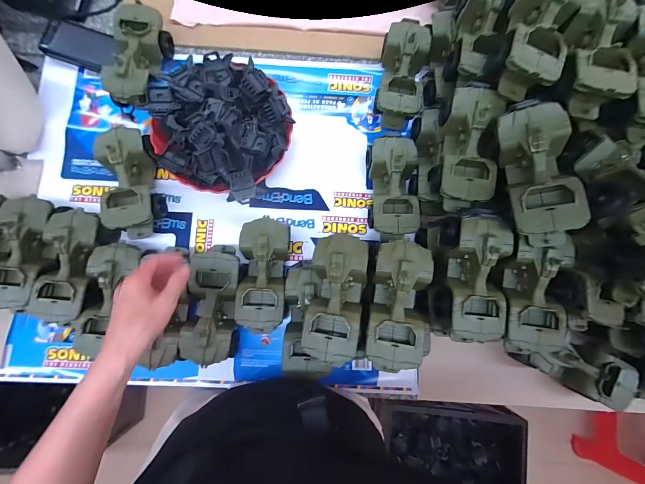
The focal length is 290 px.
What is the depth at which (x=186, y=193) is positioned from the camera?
22.05 inches

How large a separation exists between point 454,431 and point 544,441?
63.9 cm

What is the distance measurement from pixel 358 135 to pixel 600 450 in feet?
4.824

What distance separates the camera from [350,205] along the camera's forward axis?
1.843 feet

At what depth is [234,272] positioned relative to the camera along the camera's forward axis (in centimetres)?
47.7

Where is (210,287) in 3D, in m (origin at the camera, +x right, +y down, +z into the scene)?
(-0.185, 0.075, 0.489)

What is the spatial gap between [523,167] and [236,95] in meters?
0.471

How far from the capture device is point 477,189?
1.407 ft

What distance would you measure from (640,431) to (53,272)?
6.521ft

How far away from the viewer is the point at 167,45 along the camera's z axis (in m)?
0.558

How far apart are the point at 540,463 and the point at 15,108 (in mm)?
2076

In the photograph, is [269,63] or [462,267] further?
[269,63]

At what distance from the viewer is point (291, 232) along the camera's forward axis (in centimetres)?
55.1

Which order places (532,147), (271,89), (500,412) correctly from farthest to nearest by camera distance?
(500,412) → (271,89) → (532,147)

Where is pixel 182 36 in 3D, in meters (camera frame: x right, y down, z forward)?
(-0.278, -0.410, 0.584)

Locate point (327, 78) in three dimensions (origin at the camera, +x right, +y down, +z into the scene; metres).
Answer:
(0.010, -0.329, 0.588)

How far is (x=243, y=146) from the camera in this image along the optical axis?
1.622 ft

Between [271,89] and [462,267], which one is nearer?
[462,267]

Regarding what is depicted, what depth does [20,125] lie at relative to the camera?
56.5 cm

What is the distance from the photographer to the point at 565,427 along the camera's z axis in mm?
1184

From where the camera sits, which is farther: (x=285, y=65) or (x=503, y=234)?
(x=285, y=65)

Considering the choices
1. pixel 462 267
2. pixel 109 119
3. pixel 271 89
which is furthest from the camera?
pixel 109 119

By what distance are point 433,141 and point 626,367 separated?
0.479 m
